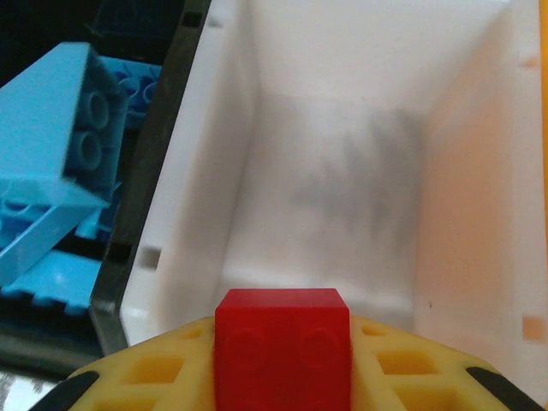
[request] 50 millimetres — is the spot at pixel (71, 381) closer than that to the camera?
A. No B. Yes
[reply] A
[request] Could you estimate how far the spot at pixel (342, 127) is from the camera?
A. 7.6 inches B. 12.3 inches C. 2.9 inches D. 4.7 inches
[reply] A
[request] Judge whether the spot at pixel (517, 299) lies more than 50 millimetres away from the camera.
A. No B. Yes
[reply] B
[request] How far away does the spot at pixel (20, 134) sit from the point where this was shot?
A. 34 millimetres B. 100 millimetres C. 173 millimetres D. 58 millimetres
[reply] B
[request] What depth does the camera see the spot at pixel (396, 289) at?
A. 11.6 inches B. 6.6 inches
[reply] B
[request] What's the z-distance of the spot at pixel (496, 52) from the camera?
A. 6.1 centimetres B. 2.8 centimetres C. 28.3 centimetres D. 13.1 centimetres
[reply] D
